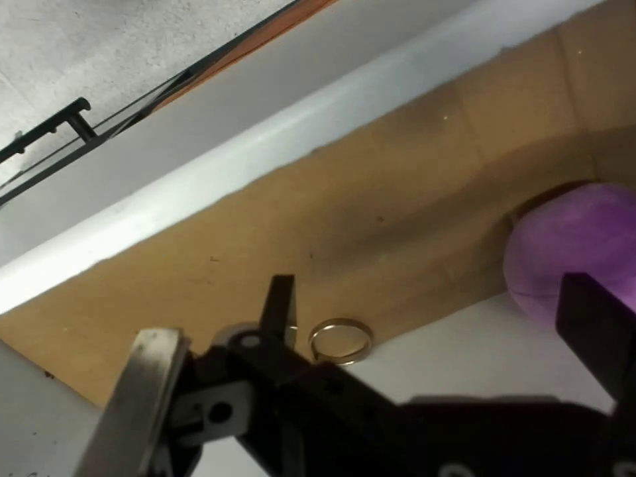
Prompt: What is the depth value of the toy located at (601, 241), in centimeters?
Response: I'd say 17.4 centimeters.

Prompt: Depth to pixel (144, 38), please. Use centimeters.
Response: 71.1 centimeters.

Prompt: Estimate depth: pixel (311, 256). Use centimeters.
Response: 23.3 centimeters or so.

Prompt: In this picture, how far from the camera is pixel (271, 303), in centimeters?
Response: Pixel (271, 303) sits about 13.6 centimeters away.

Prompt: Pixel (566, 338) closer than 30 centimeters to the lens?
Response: yes

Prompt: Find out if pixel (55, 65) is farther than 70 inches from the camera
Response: no

